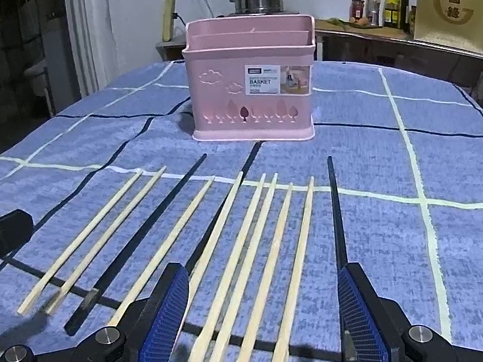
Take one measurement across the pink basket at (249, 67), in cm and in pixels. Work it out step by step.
Real size ≈ 13.5 cm
Edge pixels: (188, 78), (310, 77)
Size in pixels = sqrt((310 - 188)^2 + (78 - 77)^2) = 122 px
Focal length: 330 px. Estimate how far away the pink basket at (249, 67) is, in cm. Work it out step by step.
Depth = focal length * real size / size in pixels = 330 * 13.5 / 122 = 36.5 cm
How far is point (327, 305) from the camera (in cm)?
18.6
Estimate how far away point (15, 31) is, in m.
2.234
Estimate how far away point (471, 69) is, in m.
1.300
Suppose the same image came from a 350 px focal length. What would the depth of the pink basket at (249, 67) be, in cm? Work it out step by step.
Depth = focal length * real size / size in pixels = 350 * 13.5 / 122 = 38.7 cm
